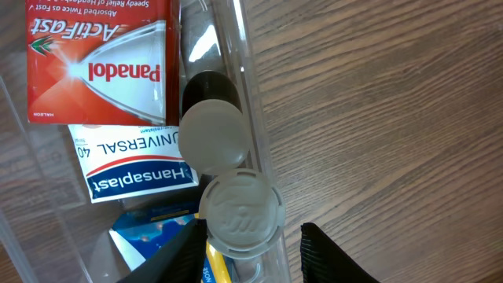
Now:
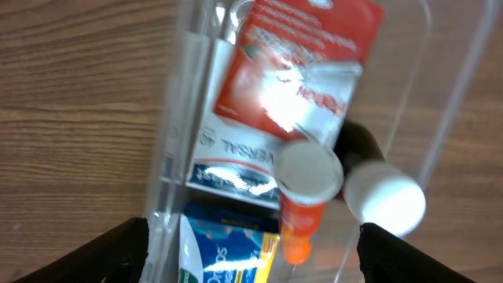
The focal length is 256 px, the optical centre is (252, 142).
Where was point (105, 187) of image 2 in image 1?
[42, 236]
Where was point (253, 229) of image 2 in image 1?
[183, 215]
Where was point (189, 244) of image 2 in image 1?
[130, 253]
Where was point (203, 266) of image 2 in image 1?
hidden
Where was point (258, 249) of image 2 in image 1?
hidden
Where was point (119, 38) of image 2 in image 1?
out of view
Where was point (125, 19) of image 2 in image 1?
out of view
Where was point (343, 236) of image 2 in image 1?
[288, 182]
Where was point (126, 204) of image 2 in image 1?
[71, 243]
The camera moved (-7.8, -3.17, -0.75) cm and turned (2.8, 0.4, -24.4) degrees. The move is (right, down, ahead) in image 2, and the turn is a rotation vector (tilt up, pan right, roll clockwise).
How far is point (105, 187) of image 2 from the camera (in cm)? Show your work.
In image 1: (42, 236)
Lens distortion: small
Corrected for the turn = (42, 236) rotated by (-2.8, -0.4, 24.4) degrees = (14, 153)
Disparity in x = 14 - 105 = -91 px
Pixels from centre = 14 - 252 = -238 px
Depth = (focal length · move right - pixels from centre · move ahead) / disparity = (256 · (-7.8) - (-238) · (-0.75)) / (-91) = (-1996.8 - 178.5) / (-91) = -2175.3 / (-91) = 23.9 cm
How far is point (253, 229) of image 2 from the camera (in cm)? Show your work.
In image 1: (183, 215)
Lens distortion: small
Corrected for the turn = (183, 215) rotated by (-2.8, -0.4, 24.4) degrees = (153, 192)
Disparity in x = 153 - 253 = -100 px
Pixels from centre = 153 - 252 = -99 px
Depth = (focal length · move right - pixels from centre · move ahead) / disparity = (256 · (-7.8) - (-99) · (-0.75)) / (-100) = (-1996.8 - 74.25) / (-100) = -2071.05 / (-100) = 20.7 cm
